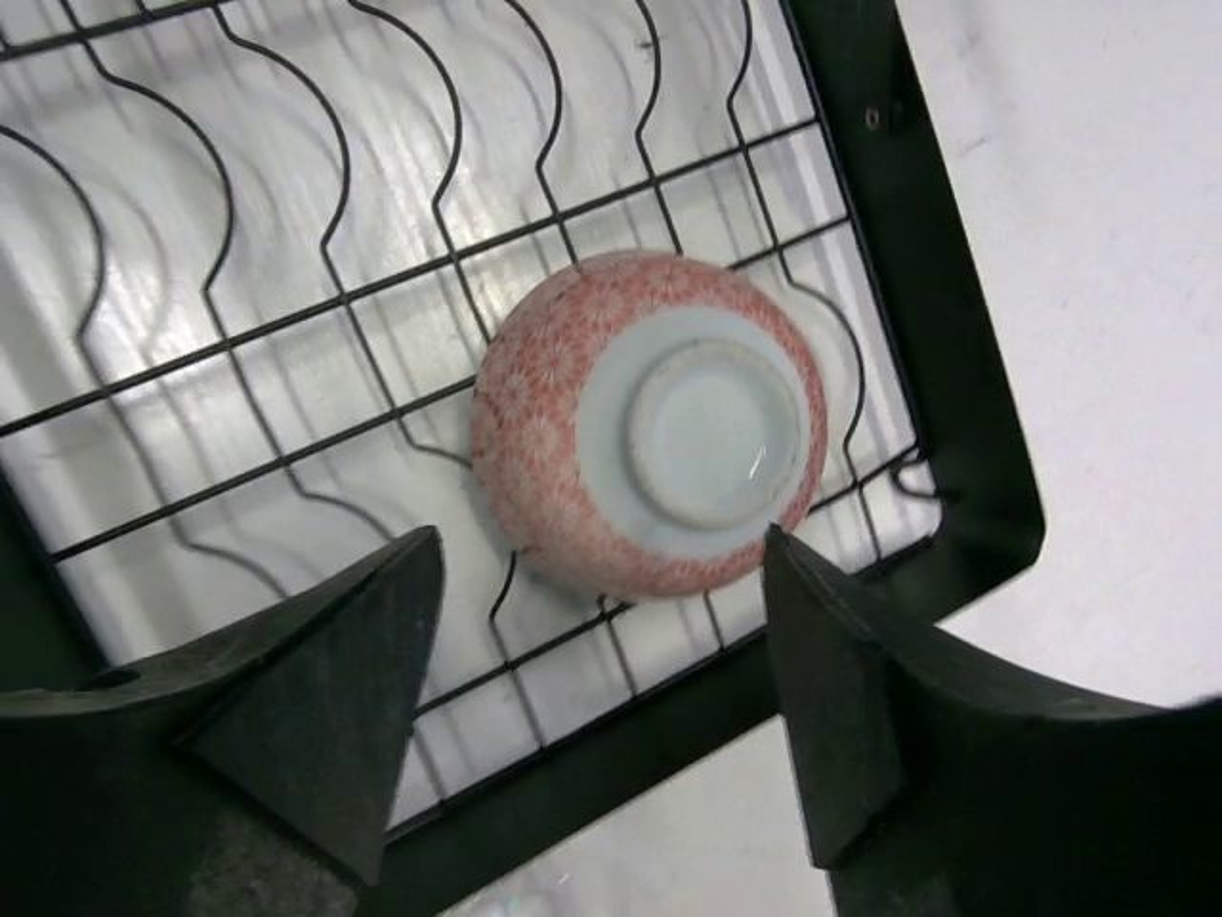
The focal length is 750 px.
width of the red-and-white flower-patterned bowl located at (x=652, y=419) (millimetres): 104
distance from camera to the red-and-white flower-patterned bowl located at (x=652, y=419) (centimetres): 19.3
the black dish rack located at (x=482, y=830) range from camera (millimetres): 225
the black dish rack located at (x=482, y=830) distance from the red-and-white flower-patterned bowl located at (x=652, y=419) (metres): 0.137
